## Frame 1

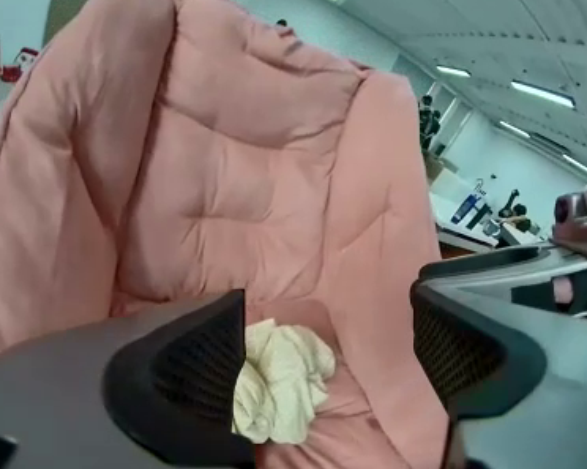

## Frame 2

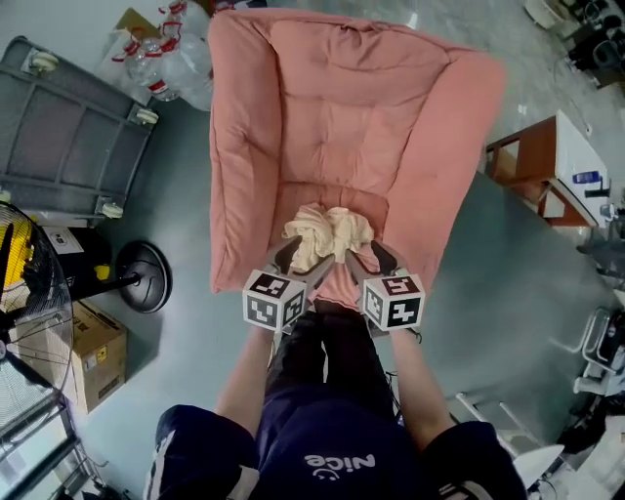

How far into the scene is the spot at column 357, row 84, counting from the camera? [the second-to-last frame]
422 mm

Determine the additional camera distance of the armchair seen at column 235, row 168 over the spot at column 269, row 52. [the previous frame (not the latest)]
91 mm

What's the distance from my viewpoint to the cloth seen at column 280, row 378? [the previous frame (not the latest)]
295 mm

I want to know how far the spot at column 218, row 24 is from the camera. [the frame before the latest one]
279 mm

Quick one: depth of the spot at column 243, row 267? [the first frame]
445 mm

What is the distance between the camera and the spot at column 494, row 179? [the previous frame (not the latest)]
4194 mm

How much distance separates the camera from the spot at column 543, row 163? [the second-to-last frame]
3458 mm

